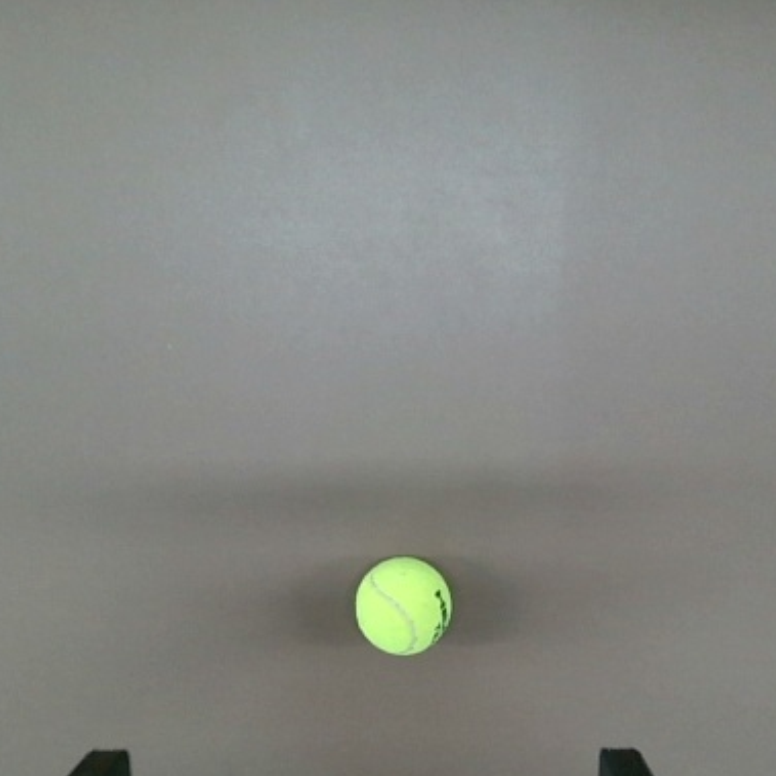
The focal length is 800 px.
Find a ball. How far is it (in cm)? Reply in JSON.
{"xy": [404, 607], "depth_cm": 51.0}
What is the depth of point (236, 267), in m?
0.527
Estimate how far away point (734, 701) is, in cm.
58.8
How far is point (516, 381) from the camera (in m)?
0.543
